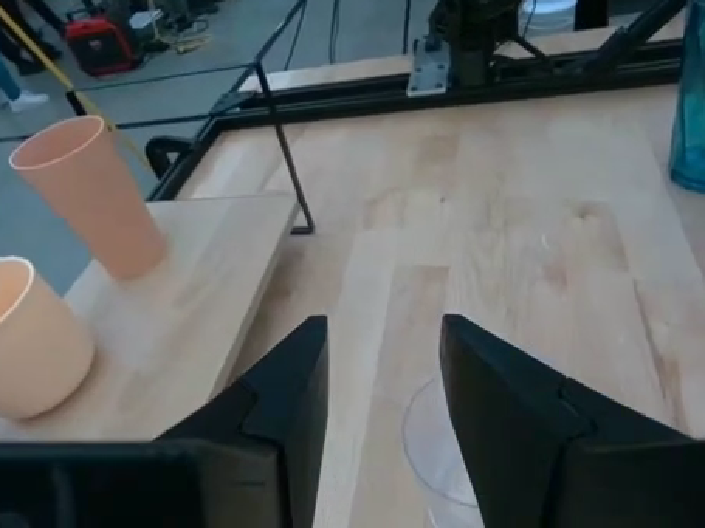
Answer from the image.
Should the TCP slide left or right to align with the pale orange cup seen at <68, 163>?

left

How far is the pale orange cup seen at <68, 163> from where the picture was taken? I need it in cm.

36.5

